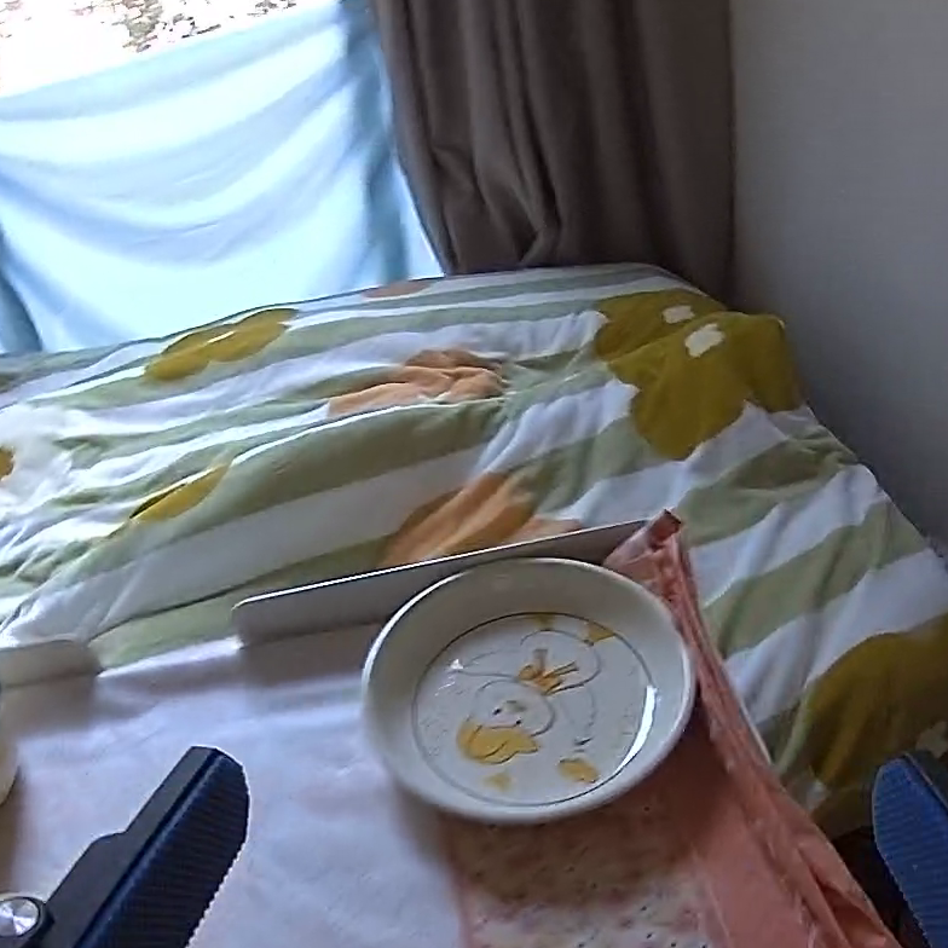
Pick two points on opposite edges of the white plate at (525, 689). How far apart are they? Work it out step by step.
Real size ≈ 17.3 cm
Opposite edges: (364, 691), (693, 691)
Size in pixels = 693 - 364 = 329 px
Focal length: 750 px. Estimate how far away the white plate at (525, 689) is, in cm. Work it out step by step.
Depth = focal length · real size / size in pixels = 750 · 17.3 / 329 = 39.4 cm
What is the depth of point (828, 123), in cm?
91.5
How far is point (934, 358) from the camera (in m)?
0.841
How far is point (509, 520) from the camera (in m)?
0.779
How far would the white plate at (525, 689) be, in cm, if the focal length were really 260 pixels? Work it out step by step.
Depth = focal length · real size / size in pixels = 260 · 17.3 / 329 = 13.7 cm
